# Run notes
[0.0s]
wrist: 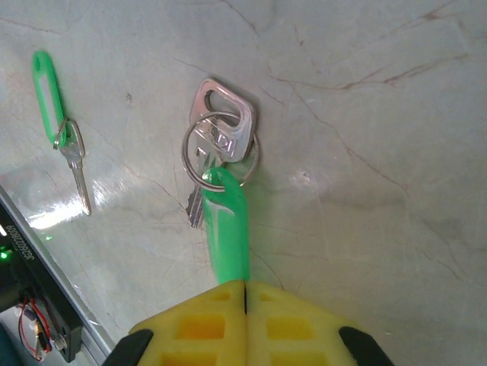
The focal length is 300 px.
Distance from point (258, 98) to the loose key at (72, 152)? ~12.1 cm
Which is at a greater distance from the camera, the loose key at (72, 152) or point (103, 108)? The loose key at (72, 152)
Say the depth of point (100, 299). ~19.8 cm
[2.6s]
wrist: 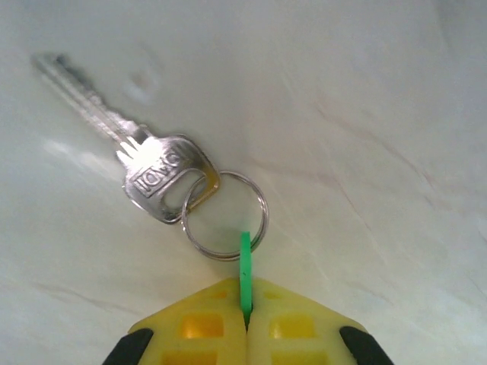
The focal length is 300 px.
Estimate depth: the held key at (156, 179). ~8.1 cm
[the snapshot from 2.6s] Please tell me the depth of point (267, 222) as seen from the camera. ~8.7 cm
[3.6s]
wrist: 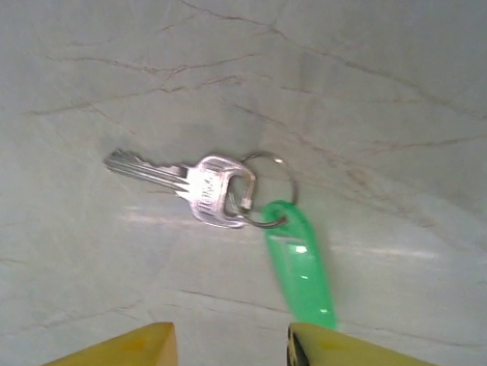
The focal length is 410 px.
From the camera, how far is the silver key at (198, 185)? ~13.4 cm
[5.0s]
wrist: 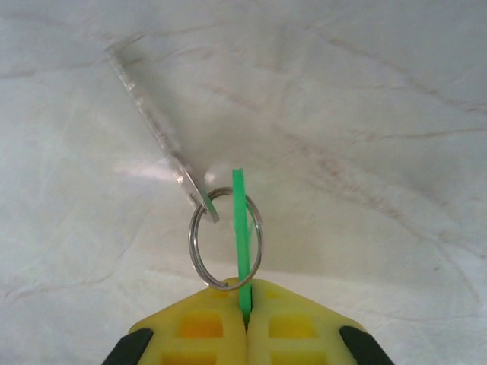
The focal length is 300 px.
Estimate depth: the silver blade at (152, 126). ~8.7 cm
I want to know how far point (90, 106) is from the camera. ~8.8 cm
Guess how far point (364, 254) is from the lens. ~9.5 cm
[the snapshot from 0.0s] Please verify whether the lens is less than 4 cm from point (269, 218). No
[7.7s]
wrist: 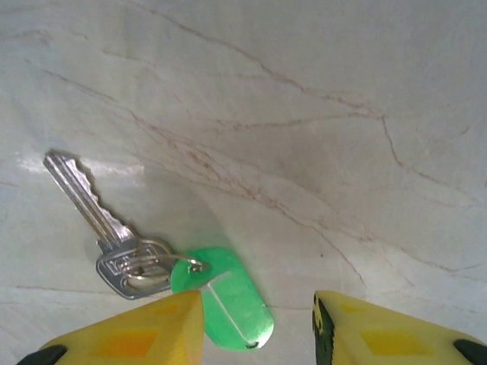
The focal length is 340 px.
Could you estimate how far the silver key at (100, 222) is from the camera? ~10.0 cm
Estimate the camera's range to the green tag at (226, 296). ~10.5 cm
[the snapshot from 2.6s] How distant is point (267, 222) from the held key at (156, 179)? ~3.4 cm
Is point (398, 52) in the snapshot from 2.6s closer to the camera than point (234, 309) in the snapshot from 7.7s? Yes
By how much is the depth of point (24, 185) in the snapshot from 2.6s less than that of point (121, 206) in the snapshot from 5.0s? 2.1 cm
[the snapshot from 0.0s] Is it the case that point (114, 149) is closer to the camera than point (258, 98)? No
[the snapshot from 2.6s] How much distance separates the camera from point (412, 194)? ~8.5 cm
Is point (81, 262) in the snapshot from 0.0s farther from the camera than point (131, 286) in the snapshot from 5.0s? Yes
